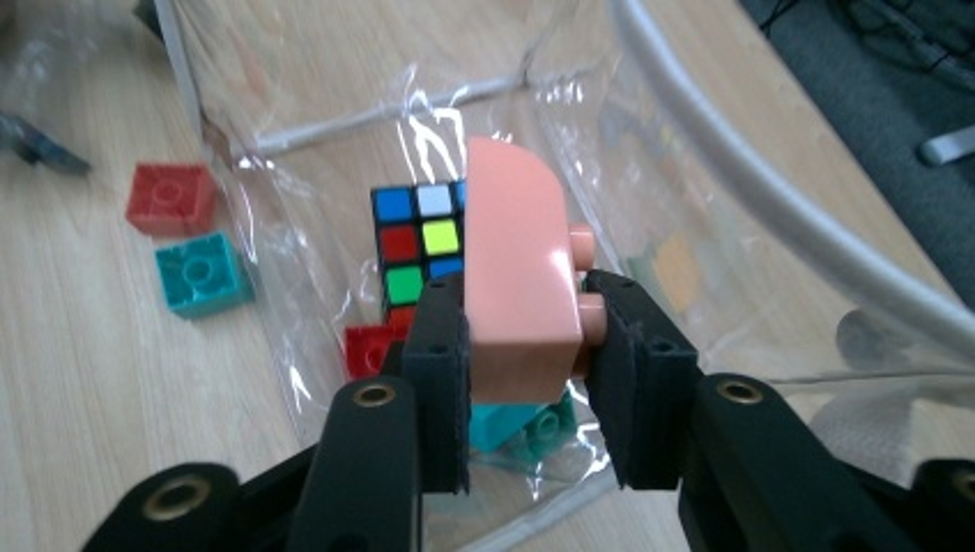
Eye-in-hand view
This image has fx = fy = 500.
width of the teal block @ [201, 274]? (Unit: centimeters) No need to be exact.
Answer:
3cm
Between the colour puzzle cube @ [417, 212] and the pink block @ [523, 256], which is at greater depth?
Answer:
the colour puzzle cube
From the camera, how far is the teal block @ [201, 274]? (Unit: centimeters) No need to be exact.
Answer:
24cm
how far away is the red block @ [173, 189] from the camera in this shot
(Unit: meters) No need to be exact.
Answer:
0.25m
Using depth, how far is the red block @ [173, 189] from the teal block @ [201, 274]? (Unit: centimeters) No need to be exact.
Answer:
5cm
